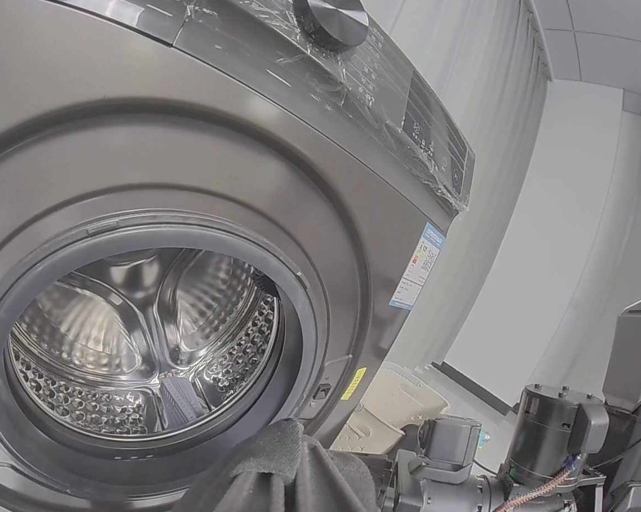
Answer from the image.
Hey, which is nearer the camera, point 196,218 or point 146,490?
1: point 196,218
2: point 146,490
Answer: 1: point 196,218
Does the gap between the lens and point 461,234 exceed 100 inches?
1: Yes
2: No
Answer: 2: No
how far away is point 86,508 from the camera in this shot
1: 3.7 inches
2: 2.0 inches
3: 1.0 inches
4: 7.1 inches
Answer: 4: 7.1 inches
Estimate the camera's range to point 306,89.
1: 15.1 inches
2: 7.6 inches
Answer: 2: 7.6 inches
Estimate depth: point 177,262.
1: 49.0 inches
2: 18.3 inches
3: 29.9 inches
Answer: 2: 18.3 inches
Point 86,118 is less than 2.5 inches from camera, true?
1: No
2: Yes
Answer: 1: No
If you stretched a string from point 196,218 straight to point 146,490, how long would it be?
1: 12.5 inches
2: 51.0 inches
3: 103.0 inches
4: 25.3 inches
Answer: 1: 12.5 inches
